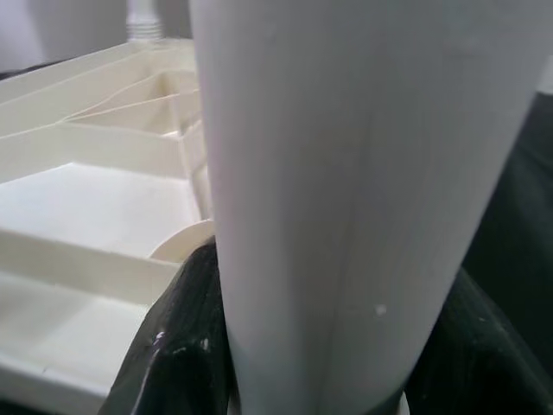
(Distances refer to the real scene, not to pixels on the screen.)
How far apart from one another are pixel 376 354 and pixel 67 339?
0.440 feet

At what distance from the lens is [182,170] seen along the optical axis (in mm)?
252

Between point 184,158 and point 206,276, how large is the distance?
20.8 centimetres

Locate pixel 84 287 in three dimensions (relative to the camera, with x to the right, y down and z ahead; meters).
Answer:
(-0.089, 0.039, 0.161)

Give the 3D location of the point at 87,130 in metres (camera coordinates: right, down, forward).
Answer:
(-0.146, -0.056, 0.271)

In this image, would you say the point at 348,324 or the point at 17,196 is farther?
the point at 17,196

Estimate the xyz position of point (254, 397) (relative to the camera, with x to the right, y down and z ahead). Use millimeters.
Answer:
(-4, 35, 63)

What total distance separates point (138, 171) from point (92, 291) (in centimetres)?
11.1

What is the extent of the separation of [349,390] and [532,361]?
29mm

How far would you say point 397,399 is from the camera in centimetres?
6.3

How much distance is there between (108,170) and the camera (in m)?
0.250

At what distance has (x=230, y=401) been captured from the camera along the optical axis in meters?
0.067

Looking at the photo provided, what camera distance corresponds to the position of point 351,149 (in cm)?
4.6

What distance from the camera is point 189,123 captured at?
0.316 meters

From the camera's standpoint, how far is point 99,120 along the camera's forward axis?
0.284 metres

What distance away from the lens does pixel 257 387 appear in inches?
2.41

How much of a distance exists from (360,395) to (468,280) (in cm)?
2.8

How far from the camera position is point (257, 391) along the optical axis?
0.061 meters

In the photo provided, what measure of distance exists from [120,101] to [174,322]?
12.37 inches

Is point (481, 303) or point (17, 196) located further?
point (17, 196)

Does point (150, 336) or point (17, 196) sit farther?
point (17, 196)
